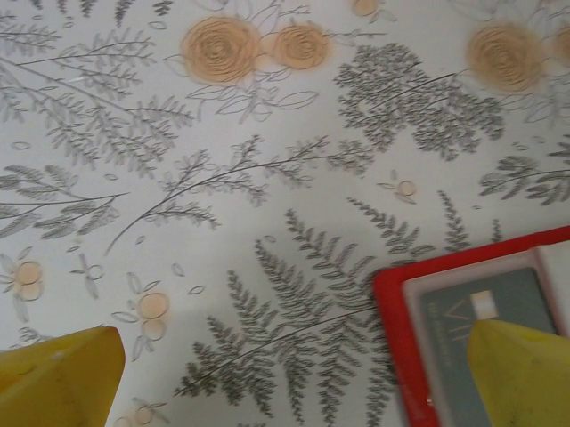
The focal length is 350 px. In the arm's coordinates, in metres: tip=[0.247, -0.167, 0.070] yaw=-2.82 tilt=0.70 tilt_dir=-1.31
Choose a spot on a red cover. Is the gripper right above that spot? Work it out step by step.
Red cover: at (388, 280)
Where the gripper would land: (287, 326)
Offset right in the image ≈ 0.043 m
Offset up in the image ≈ 0.019 m
Image right, in the arm's axes = (cos(yaw), sin(yaw)) = (cos(-2.82), sin(-2.82)) = (-0.949, -0.316)
Image up, in the arm's axes = (-sin(yaw), cos(yaw)) = (0.316, -0.949)
Move = offset right × image right + offset up × image up = 0.043 × (-0.949, -0.316) + 0.019 × (0.316, -0.949) = (-0.035, -0.032) m
Goal = tip + move = (0.247, -0.167) + (-0.035, -0.032) = (0.212, -0.199) m
Distance to move = √((-0.035)² + (-0.032)²) = 0.047 m
Lined up (within 0.02 m)? 0.047 ≥ 0.02, so no
